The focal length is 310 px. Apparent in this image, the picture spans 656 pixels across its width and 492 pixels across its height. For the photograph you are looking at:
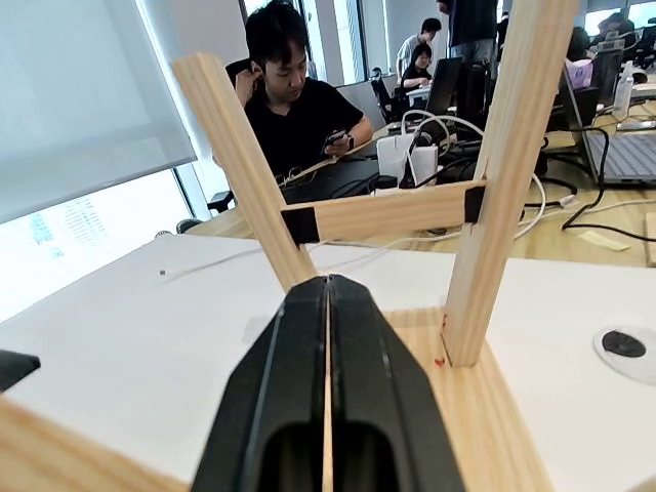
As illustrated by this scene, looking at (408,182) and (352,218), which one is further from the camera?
(408,182)

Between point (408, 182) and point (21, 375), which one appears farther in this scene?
point (408, 182)

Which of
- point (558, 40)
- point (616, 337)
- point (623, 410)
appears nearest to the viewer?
point (558, 40)

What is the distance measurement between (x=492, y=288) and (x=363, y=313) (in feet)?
0.485

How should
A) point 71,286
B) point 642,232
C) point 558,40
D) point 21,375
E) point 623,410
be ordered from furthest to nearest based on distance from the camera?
1. point 71,286
2. point 642,232
3. point 623,410
4. point 21,375
5. point 558,40

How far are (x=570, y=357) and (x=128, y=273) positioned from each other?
1.981 ft

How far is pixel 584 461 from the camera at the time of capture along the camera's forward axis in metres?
0.177

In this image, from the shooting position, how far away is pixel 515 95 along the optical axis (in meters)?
0.142

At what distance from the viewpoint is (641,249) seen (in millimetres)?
347

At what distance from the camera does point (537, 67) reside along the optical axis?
131 millimetres

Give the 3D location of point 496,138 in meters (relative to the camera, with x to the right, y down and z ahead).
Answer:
(0.088, -0.065, 0.162)

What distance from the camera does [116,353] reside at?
345 millimetres

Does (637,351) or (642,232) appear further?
(642,232)

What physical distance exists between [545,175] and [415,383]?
686 millimetres

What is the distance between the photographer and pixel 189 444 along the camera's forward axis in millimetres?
234

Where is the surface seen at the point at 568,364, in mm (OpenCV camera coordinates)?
(179, 75, 231)

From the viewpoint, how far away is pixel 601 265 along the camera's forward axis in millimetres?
322

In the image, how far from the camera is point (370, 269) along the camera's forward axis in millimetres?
401

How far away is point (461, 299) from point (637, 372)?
13.8 cm

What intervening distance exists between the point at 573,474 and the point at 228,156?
0.870ft

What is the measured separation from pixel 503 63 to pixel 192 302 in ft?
1.303

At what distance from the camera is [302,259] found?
203mm

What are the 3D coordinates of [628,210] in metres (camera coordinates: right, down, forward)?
(0.418, -0.074, 0.427)
